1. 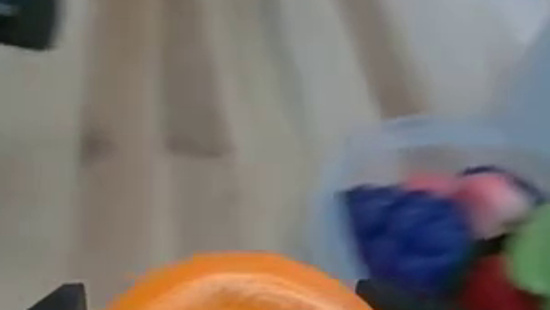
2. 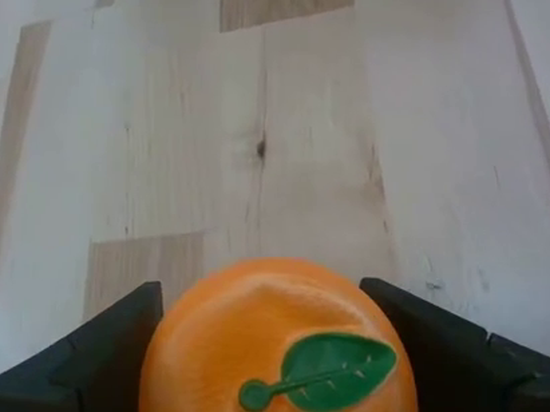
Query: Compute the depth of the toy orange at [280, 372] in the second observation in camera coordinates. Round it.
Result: The toy orange at [280, 372] in the second observation sits about 0.07 m away.
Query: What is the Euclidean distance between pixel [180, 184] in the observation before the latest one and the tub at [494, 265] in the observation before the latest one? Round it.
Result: Somewhere around 0.14 m.
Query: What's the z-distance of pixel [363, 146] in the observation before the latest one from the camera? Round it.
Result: I'd say 0.28 m.
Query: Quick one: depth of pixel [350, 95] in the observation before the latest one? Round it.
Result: Maybe 0.38 m.
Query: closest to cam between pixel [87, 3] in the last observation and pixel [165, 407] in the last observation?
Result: Pretty sure it's pixel [165, 407] in the last observation.
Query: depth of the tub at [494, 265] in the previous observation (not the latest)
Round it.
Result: 0.26 m, roughly.
